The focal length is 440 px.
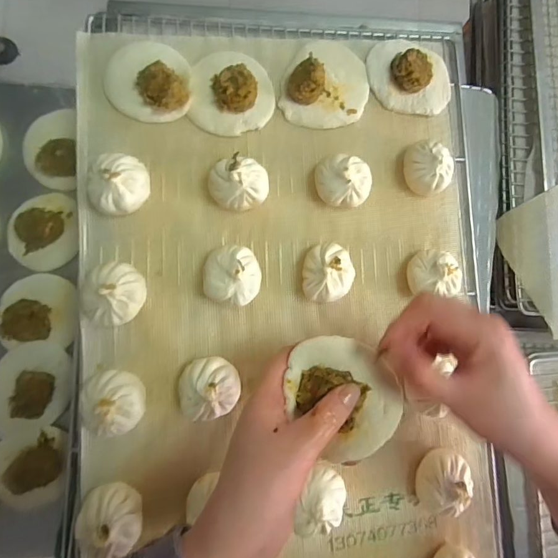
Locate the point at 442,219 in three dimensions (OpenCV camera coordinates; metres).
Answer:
(0.177, -0.064, 0.456)

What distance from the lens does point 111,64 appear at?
0.43 metres

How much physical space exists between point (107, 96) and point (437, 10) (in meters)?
1.33

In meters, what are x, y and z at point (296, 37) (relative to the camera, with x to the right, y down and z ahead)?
(0.018, -0.264, 0.454)

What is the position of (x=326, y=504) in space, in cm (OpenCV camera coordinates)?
(4.5, 19.5, 41.4)

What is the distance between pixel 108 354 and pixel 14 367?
0.13 meters

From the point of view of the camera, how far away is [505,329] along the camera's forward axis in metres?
0.28

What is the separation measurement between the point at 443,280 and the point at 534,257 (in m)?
0.12

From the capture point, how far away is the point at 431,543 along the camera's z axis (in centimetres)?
45.7

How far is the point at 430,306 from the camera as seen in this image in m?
0.30

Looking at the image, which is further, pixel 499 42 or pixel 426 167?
pixel 499 42

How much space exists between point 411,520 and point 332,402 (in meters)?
0.23

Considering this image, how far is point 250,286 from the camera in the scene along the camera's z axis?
41.4 cm

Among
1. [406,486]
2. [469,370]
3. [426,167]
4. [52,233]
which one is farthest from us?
[52,233]

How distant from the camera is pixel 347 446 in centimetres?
32.9

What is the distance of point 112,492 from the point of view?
426mm

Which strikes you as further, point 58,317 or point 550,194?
point 58,317

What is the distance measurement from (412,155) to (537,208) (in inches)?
6.08

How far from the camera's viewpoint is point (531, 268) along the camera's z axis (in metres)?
0.44

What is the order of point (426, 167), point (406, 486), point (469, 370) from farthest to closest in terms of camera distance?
point (406, 486) → point (426, 167) → point (469, 370)

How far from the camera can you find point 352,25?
1.523ft

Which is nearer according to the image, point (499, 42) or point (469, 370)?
point (469, 370)

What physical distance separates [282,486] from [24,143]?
453 millimetres
